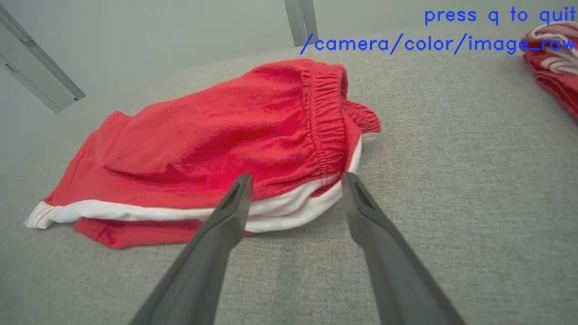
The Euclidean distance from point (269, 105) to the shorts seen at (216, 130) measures four centimetres.
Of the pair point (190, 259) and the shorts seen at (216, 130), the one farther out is the shorts seen at (216, 130).
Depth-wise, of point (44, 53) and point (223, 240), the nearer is point (223, 240).
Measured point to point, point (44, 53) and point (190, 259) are one hundred eighteen centimetres apart.
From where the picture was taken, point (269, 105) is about fourteen centimetres away.
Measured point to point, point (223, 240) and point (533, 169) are eighteen centimetres apart.
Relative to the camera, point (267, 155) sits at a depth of thirteen centimetres.
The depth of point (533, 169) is thirteen centimetres.
